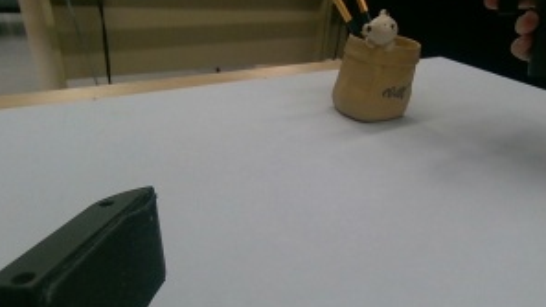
- width of the tan pen holder: 7.4 centimeters.
